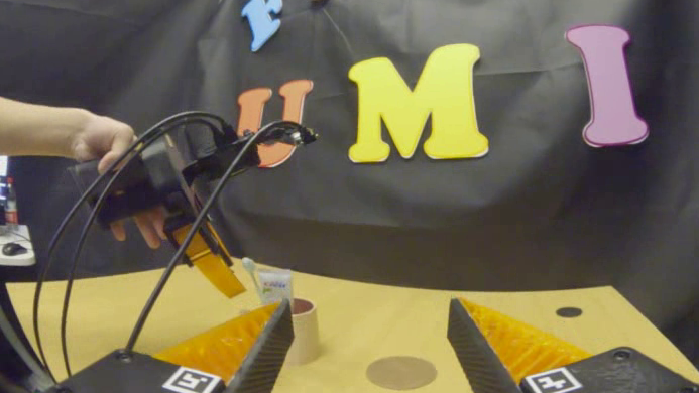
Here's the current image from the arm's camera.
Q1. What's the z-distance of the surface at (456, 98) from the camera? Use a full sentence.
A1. Along the camera's viewing axis, the surface at (456, 98) is 67.3 cm out.

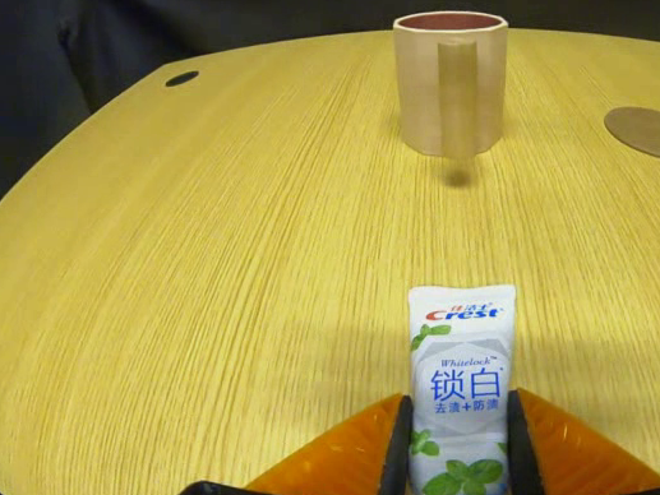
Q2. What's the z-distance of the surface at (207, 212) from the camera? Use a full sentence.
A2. Along the camera's viewing axis, the surface at (207, 212) is 26.7 cm out.

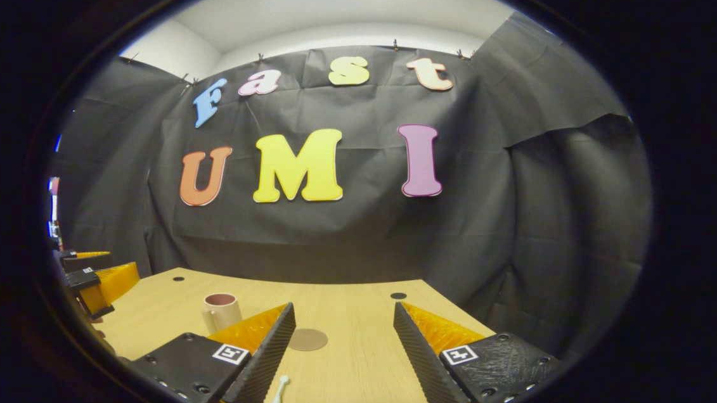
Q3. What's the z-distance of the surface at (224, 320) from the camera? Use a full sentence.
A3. Along the camera's viewing axis, the surface at (224, 320) is 25.7 cm out.

